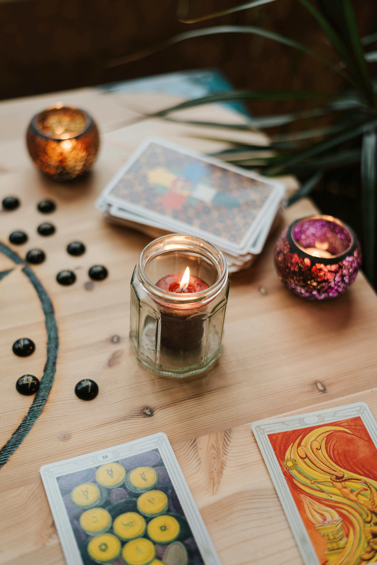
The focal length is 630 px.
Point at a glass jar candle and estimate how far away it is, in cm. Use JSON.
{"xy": [178, 305], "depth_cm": 41.9}
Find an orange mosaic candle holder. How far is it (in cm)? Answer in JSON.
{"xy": [62, 142], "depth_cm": 54.1}
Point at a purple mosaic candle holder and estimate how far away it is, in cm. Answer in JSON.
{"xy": [317, 257], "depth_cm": 47.2}
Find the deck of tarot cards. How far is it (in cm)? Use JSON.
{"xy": [194, 200], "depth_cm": 54.2}
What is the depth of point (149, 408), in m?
0.448
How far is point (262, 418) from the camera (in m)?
0.447
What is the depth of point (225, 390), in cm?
46.0
